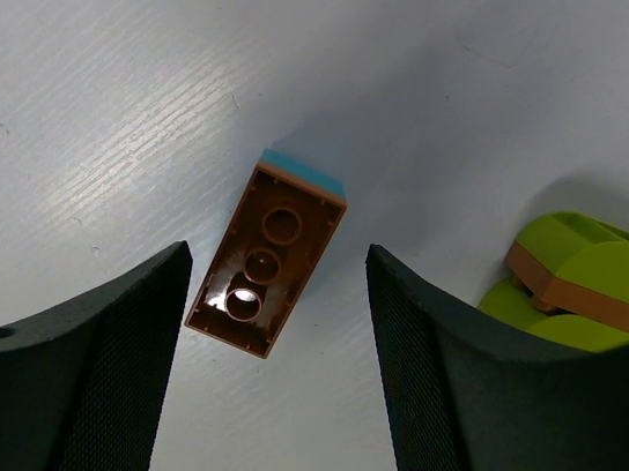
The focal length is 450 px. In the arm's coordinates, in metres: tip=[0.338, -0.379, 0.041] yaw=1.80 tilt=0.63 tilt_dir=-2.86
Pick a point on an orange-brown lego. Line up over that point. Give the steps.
Orange-brown lego: pixel (287, 217)
Spot straight below the gripper: (276, 250)
Offset right in the image ≈ 0.004 m
Offset up in the image ≈ 0.013 m
Image right, in the arm's axes = (cos(yaw), sin(yaw)) = (cos(1.80), sin(1.80)) = (-0.227, 0.974)
Image up, in the arm's axes = (-sin(yaw), cos(yaw)) = (-0.974, -0.227)
Move = offset right × image right + offset up × image up = 0.004 × (-0.227, 0.974) + 0.013 × (-0.974, -0.227) = (-0.014, 0.001) m
New position = tip + move = (0.338, -0.379) + (-0.014, 0.001) = (0.324, -0.378) m
Length of the move = √((-0.014)² + 0.001²) = 0.014 m
Lined up to begin with (within 0.02 m)? 0.014 < 0.02, so yes
